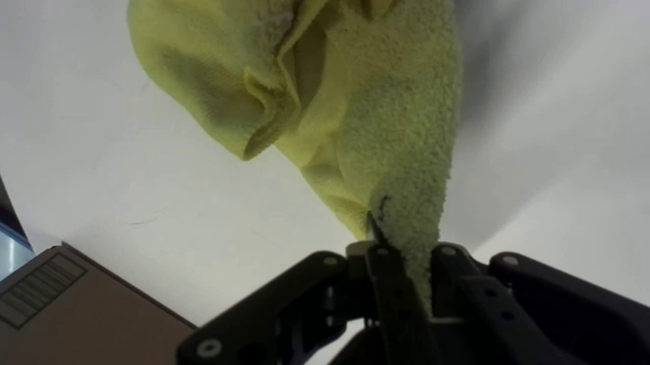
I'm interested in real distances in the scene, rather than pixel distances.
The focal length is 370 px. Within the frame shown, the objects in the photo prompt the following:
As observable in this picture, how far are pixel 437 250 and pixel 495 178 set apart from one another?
9.4 cm

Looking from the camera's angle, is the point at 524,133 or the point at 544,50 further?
the point at 524,133

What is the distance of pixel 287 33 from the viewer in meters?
0.17

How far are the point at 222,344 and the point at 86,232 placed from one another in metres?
0.36

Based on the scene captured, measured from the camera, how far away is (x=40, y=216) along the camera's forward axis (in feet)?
1.25

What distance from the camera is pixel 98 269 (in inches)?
15.33

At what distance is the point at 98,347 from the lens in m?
0.35

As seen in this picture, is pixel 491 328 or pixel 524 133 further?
pixel 524 133

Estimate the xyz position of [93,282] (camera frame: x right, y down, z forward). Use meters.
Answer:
(-0.239, 0.100, 0.381)

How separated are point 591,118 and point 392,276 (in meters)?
0.14

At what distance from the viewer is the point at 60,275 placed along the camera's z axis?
37.2 cm

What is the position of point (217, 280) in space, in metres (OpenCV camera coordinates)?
(-0.101, 0.088, 0.345)

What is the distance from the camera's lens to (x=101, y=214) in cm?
34.6

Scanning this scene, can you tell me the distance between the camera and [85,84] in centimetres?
26.5

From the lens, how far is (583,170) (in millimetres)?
186

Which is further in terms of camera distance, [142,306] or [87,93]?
[142,306]

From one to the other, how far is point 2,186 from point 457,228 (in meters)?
0.44
